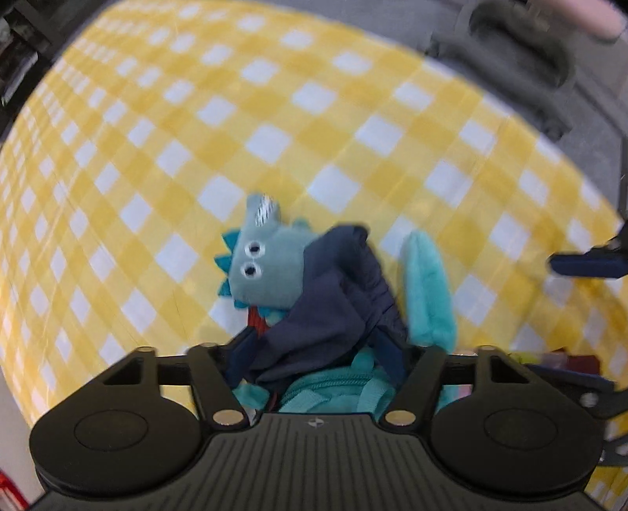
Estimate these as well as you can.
[request] In terms of depth, which comes first from the camera: the spot at pixel (344,69) or the spot at pixel (505,208)?
[reply] The spot at pixel (505,208)
[request] Now find how far the spot at pixel (344,69) is from the spot at pixel (305,112). In centimeters, please. Say it as you would aloud.
[reply] Six centimetres
[request] So which is further, the spot at pixel (520,239) or the spot at pixel (305,112)?
[reply] The spot at pixel (305,112)
[request] How far from the camera would you say the spot at pixel (256,121) is, in centimeters? Say it as you would aloud.
[reply] Twenty-one centimetres
[request] Range to the spot at pixel (123,254), in centimeters? Say it as you would aloud.
[reply] Twenty-one centimetres
[request] depth of the spot at pixel (185,128)
In centimeters, please. Say it as you would aloud.
[reply] Twenty-two centimetres
